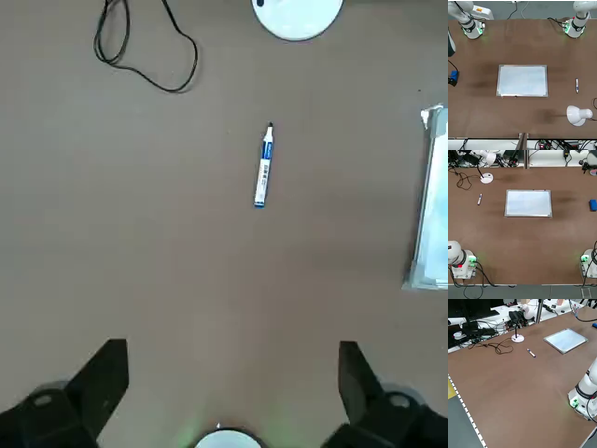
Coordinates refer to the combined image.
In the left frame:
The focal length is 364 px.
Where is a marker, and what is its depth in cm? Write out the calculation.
Pixel: (264, 177)
Opposite edges: (258, 208), (270, 123)
Size in pixels = √((270 - 258)² + (208 - 123)²) = 86 px
Real size ≈ 13.8 cm
Depth = focal length · real size / size in pixels = 364 · 13.8 / 86 = 58.4 cm
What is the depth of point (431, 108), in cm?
56.9
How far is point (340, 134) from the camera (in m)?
0.582
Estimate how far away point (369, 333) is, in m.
0.649
